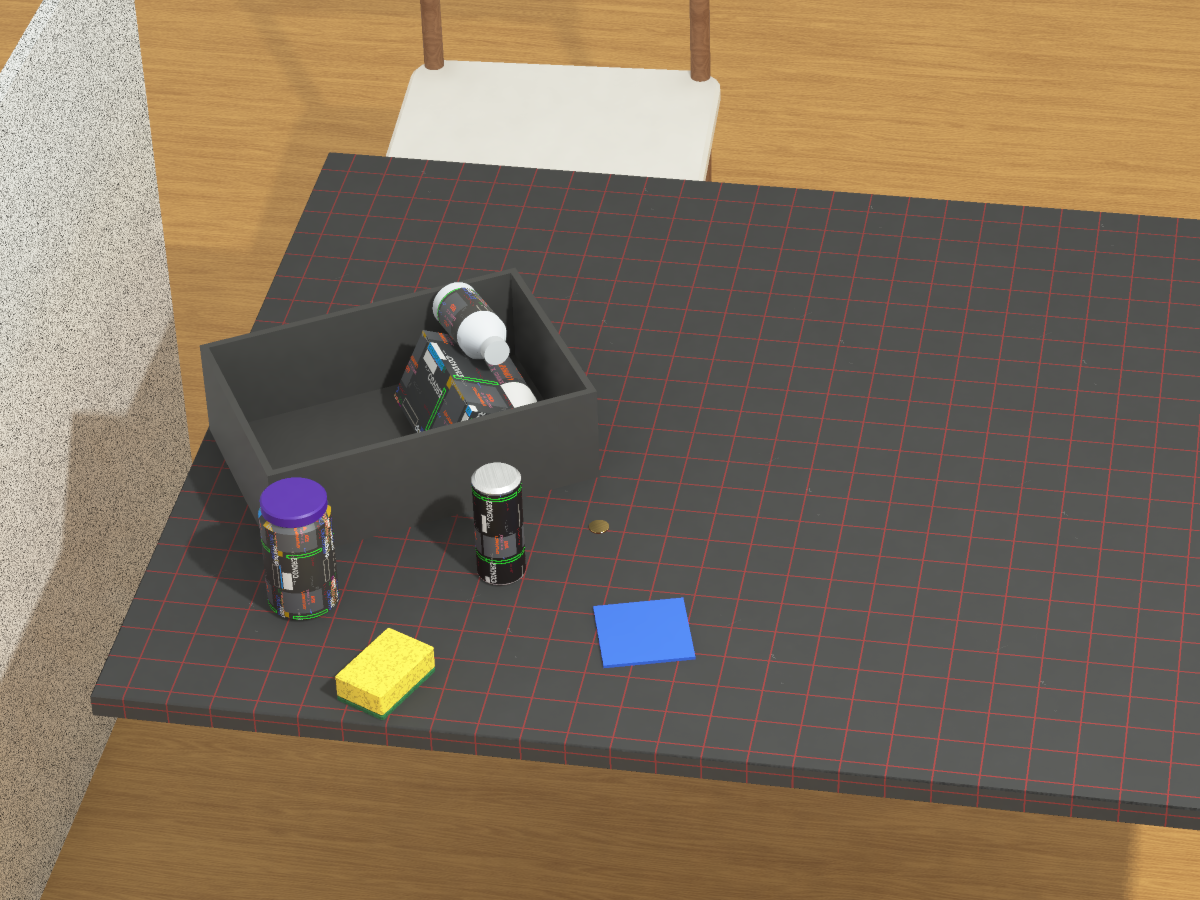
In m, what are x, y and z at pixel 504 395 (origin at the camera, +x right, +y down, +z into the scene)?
(-0.107, -0.061, 4.017)

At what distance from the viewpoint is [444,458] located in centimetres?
393.6

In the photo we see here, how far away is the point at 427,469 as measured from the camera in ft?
12.912

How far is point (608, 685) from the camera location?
12.324 feet

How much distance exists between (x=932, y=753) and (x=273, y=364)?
92.8cm

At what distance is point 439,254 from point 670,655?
805mm

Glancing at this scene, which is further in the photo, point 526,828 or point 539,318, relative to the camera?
point 526,828

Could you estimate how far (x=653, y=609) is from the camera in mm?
3845

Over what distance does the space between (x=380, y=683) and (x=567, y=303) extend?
74.2 cm

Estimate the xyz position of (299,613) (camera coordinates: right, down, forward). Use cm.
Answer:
(-32.1, 17.5, 384.0)

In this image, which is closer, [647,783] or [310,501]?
[310,501]

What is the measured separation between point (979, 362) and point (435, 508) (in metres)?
0.680

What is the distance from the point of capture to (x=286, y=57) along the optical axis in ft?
19.691

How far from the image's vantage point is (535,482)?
400.4 centimetres

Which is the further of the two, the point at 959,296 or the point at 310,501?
the point at 959,296

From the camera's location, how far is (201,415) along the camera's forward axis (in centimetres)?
522.5

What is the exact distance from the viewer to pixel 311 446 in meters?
4.089
